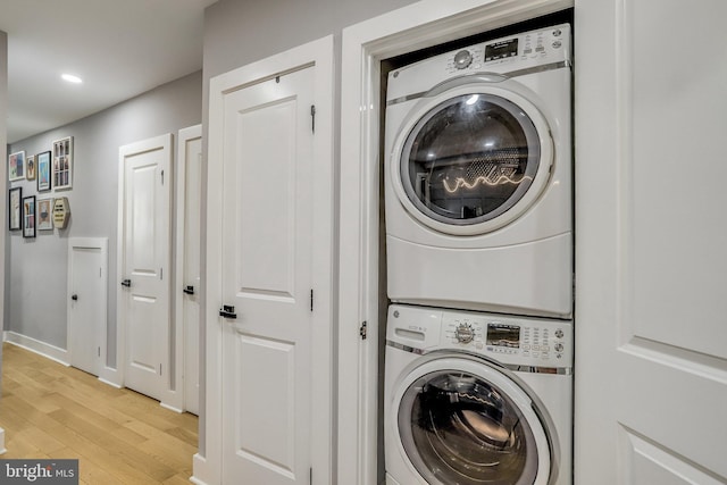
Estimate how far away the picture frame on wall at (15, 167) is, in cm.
500.0
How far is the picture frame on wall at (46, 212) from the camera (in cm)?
450.0
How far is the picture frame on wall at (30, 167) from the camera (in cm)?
473.0
